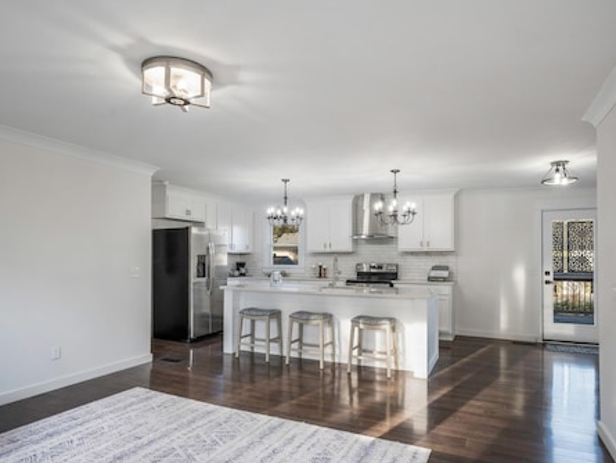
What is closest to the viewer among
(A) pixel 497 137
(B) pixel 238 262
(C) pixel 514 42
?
(C) pixel 514 42

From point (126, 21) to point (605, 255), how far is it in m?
3.32

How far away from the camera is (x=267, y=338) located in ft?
16.3

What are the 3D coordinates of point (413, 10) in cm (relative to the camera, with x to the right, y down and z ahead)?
(49, -102, 188)

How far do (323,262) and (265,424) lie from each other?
4.99m

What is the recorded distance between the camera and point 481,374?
438cm

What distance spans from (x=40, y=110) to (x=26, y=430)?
2.47 meters

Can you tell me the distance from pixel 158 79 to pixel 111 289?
2.98 meters

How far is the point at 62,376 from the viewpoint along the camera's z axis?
13.1 feet

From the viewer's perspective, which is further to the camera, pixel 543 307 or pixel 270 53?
pixel 543 307

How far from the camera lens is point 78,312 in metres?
4.18

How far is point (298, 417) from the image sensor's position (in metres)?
3.21

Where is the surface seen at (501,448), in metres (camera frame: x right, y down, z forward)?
(1.35, 1.52, 2.66)

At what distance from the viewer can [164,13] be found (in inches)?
76.7

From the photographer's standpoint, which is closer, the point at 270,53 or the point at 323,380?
the point at 270,53

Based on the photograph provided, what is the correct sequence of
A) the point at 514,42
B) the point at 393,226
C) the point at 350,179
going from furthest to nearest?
the point at 393,226
the point at 350,179
the point at 514,42

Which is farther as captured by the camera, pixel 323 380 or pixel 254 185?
pixel 254 185

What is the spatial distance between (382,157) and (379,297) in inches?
63.9

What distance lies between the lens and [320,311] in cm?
509

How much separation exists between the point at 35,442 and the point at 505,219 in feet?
21.5

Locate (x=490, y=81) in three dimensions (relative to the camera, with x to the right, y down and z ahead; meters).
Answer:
(1.18, -0.96, 2.59)

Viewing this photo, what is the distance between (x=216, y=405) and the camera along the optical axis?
3474 millimetres

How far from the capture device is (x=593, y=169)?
195 inches
